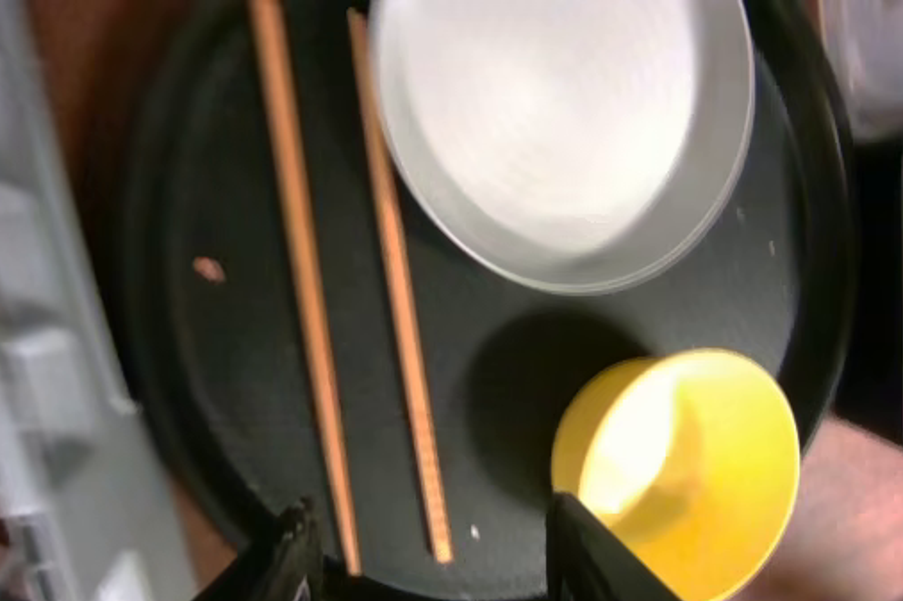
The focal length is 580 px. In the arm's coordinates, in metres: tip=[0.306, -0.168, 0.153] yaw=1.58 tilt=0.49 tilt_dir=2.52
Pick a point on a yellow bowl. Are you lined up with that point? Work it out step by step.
Yellow bowl: pixel (677, 437)
Where the gripper would land: (323, 377)
Error right in the picture ≈ 0.186 m
Error up in the picture ≈ -0.039 m
Picture right, in the arm's axes = (cos(yaw), sin(yaw)) = (cos(1.58), sin(1.58)) = (-0.009, 1.000)
Picture up, in the arm's axes = (-sin(yaw), cos(yaw)) = (-1.000, -0.009)
Move = error right × picture right + error up × picture up = 0.186 × (-0.009, 1.000) + (-0.039) × (-1.000, -0.009) = (0.037, 0.186) m
New position = tip + move = (0.306, -0.168) + (0.037, 0.186) = (0.343, 0.018) m
Length of the move = √(0.037² + 0.186²) = 0.190 m
Lined up (within 0.02 m)? 0.190 ≥ 0.02, so no
